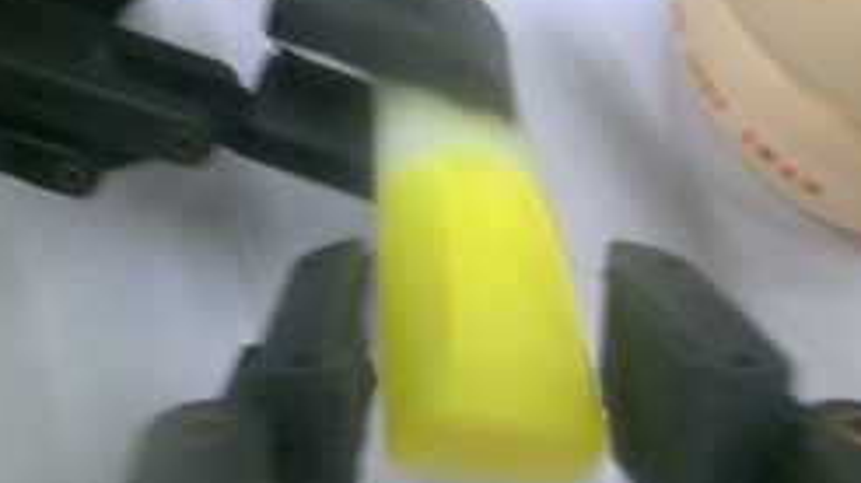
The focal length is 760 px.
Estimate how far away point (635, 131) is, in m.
0.170
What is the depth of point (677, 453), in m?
0.074
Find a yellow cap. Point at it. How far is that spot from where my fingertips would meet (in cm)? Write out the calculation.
Where the fingertips would meet: at (479, 298), depth ≈ 11.2 cm
Yellow cap: at (484, 309), depth ≈ 8.2 cm
Ahead = object depth - fingertip depth = 8.2 - 11.2 = -3.0 cm
Right of the fingertips ≈ -0.2 cm
Down from the fingertips ≈ -0.1 cm
Straight-line distance = √(ahead² + right² + down²) = √((-3.0)² + (-0.2)² + (-0.1)²) = 3.0 cm
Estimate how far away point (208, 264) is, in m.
0.175
